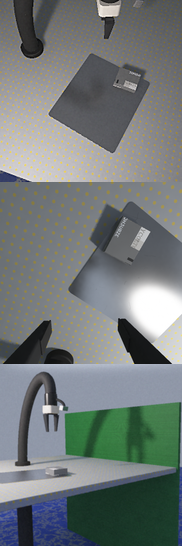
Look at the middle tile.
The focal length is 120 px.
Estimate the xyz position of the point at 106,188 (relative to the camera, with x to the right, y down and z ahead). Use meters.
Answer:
(0.035, -0.192, 0.270)

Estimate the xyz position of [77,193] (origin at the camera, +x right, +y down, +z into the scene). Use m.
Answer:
(-0.031, -0.183, 0.268)

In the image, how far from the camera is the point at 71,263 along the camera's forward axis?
0.981ft

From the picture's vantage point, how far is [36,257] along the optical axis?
0.953 ft

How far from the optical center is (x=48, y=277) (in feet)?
0.993

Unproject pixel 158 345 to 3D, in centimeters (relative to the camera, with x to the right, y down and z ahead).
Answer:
(21.2, 22.8, 36.6)

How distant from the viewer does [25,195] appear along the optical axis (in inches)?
10.29

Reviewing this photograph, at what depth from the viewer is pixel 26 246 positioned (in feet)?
0.931

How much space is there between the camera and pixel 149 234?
0.294 metres

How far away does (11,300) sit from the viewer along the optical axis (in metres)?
0.310

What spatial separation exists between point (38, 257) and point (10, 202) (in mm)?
139

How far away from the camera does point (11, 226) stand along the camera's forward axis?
0.272m

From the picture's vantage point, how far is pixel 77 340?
347 millimetres

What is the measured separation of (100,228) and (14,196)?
21.4cm
